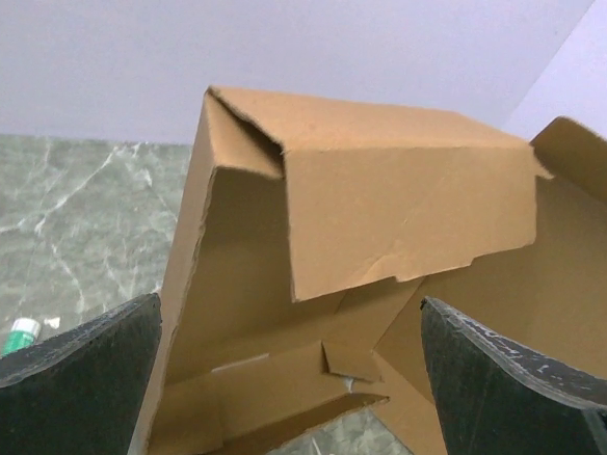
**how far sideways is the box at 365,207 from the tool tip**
right by 3.0 centimetres

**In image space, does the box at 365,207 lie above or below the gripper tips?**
above

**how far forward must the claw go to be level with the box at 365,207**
approximately 5.4 centimetres

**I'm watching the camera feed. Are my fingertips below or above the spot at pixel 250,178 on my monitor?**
below

